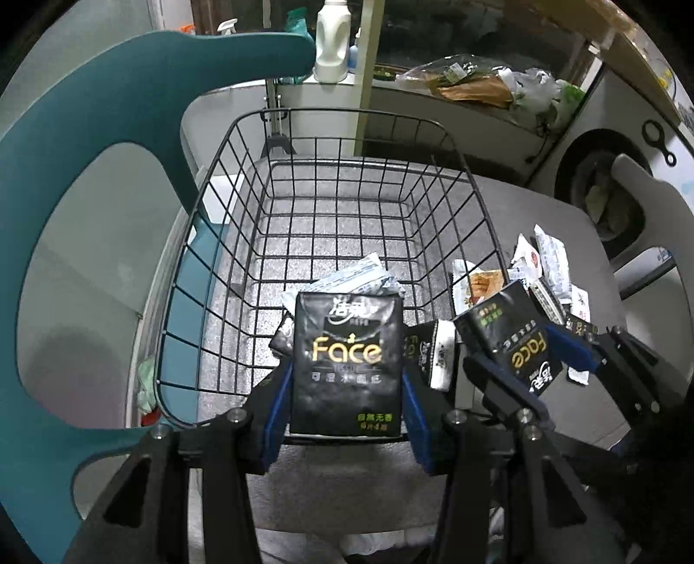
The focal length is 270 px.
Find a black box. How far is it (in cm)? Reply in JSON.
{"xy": [348, 337], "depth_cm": 11.4}
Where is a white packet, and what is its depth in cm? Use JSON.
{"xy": [553, 251], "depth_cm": 29.4}
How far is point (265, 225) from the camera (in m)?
0.308
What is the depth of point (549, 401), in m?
0.261
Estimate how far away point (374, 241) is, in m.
0.310
